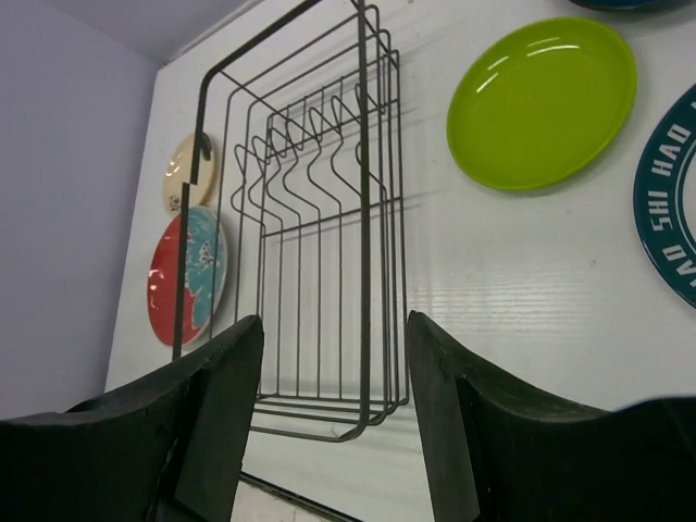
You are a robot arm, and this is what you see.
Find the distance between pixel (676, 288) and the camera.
It's roughly 10.5 in from the lens.
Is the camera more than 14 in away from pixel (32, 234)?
yep
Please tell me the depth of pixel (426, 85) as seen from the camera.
About 17.4 in.
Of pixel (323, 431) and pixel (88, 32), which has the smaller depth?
pixel (323, 431)
